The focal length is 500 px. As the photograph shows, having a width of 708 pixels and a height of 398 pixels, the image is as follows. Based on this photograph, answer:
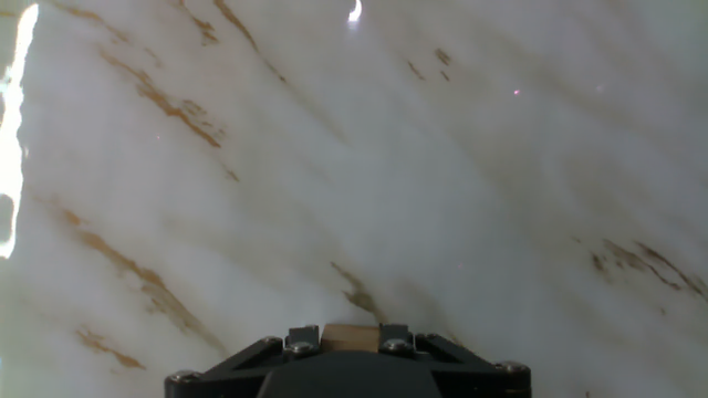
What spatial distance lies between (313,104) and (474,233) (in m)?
0.12

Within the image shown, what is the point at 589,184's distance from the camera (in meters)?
0.28

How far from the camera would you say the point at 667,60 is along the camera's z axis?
10.92 inches

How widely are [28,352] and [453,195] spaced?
0.862 ft

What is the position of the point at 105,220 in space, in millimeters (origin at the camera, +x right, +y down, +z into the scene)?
(-146, 15, 290)

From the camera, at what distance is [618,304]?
0.910ft

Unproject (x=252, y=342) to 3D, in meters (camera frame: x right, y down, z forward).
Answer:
(-0.060, 0.084, 0.286)

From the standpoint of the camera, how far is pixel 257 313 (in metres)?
0.29

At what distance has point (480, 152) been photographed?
281 millimetres

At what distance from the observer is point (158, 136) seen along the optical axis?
289 mm

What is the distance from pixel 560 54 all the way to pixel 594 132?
47 millimetres

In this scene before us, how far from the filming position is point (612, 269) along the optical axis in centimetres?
27.8

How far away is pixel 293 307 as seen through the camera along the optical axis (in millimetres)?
285

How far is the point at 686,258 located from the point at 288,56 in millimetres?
249

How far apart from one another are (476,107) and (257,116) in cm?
12.5

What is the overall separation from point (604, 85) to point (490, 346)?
0.520 ft

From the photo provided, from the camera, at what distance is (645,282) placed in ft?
0.91

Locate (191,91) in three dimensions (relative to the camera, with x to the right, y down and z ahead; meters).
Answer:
(-0.095, -0.060, 0.289)
